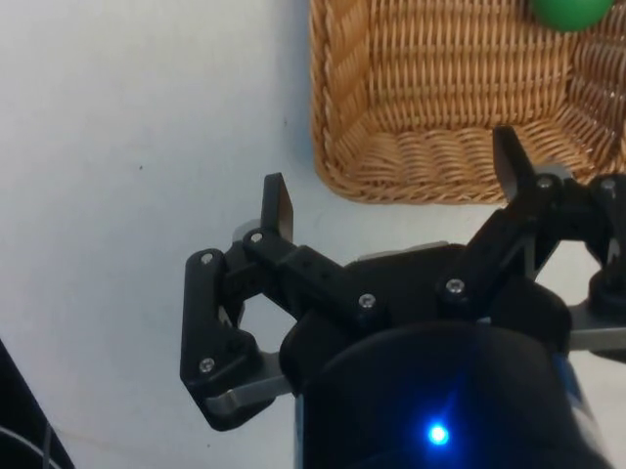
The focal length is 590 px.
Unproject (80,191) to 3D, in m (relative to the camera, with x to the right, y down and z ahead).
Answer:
(-0.179, -0.041, 0.457)

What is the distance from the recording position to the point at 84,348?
1.809 ft

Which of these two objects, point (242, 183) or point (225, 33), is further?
point (242, 183)

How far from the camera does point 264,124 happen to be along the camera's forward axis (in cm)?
41.9

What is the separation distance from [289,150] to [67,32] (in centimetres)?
16.3

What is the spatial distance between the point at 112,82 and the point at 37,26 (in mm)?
56

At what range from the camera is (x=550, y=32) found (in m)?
0.364

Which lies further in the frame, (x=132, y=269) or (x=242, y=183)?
(x=132, y=269)

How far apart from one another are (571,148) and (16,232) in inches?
16.45

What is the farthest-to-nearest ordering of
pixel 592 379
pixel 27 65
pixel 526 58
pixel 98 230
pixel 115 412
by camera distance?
1. pixel 115 412
2. pixel 592 379
3. pixel 98 230
4. pixel 27 65
5. pixel 526 58

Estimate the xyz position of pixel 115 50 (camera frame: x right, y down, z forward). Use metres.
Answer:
(-0.131, -0.129, 0.395)

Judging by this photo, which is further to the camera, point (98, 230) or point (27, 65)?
point (98, 230)

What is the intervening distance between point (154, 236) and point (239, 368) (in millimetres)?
352

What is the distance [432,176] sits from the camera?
37.7 cm

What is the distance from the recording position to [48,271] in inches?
19.78

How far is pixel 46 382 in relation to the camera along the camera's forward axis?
58.0 centimetres

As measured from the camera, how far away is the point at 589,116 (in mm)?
373

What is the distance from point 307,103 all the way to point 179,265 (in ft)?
0.583

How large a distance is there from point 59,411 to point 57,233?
8.73 inches

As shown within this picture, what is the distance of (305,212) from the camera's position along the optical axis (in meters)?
0.457

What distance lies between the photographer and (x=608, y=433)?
57.6 centimetres

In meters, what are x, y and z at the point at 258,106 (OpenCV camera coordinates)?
(-0.039, -0.096, 0.412)

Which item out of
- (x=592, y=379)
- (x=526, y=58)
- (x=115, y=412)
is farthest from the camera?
(x=115, y=412)
